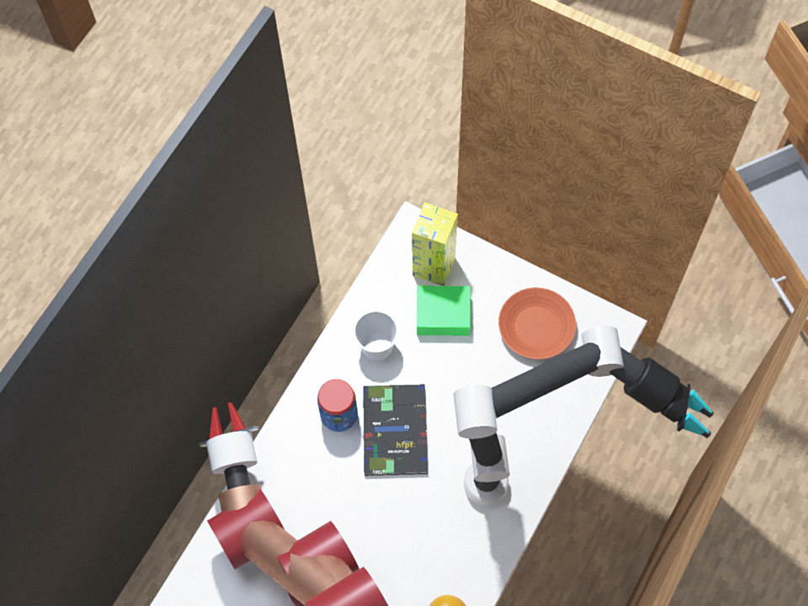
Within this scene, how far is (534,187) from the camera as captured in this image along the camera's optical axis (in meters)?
2.99

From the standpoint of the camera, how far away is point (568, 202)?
9.737 ft

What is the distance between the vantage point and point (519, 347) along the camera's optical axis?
2615 millimetres

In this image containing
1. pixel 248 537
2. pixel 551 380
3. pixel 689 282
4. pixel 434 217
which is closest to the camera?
pixel 551 380

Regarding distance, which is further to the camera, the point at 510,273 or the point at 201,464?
the point at 201,464

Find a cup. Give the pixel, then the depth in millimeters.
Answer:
[375,333], 2640 millimeters

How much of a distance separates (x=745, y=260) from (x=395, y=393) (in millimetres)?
1273

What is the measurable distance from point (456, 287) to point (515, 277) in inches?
5.13

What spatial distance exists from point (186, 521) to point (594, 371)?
131.1 cm

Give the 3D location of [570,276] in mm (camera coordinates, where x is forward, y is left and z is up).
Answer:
(3272, -396, 63)

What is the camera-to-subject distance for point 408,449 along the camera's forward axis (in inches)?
99.92

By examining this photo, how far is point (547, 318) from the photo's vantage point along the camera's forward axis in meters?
2.65

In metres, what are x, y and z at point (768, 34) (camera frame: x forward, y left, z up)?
(3.729, -0.987, 0.727)

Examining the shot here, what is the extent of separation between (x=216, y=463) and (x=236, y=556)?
0.550ft

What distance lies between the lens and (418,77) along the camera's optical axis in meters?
3.69

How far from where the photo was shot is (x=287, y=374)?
335.7 cm

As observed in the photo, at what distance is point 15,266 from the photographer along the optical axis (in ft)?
11.43

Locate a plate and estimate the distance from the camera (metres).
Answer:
[537,322], 2.645 metres

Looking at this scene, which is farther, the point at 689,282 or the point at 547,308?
the point at 689,282
